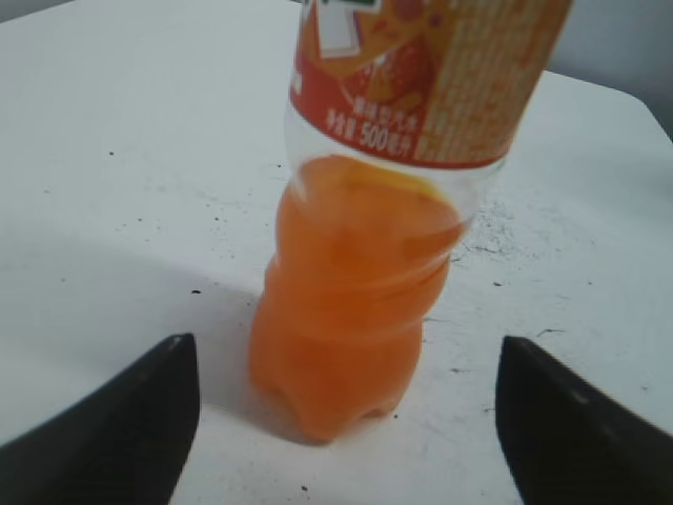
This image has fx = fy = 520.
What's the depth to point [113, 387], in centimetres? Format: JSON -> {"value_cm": 8.7}
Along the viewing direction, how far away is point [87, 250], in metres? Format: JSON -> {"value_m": 0.231}
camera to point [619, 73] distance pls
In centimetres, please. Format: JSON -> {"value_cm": 58.9}
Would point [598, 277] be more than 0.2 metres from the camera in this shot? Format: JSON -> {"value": true}
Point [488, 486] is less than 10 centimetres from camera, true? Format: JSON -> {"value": false}
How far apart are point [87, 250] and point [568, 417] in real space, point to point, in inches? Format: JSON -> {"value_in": 8.2}
